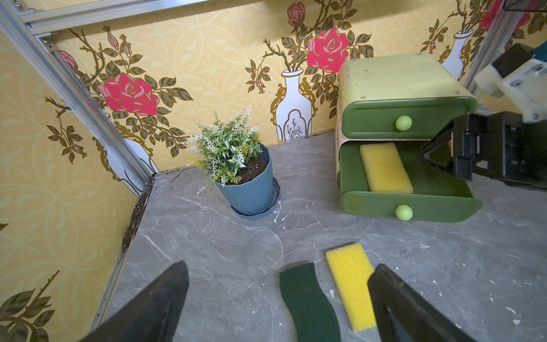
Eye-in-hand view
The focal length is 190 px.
After a vertical cut through the gripper's center, which piece, left or right, should I keep to get rid of the pale green knob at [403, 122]?
Answer: Left.
Reading the photo row by row from the bottom, which of the pale green knob or the yellow sponge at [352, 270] would you reach first?
Answer: The yellow sponge.
In top-left-origin pixel coordinates, would checking whether the y of the pale green knob is below the y of the yellow sponge numerically return true?
Answer: Yes.
If the green drawer at [369, 118] were slid sideways to the nearer side edge of the photo, which edge would it reach, left or right?
Answer: Right.
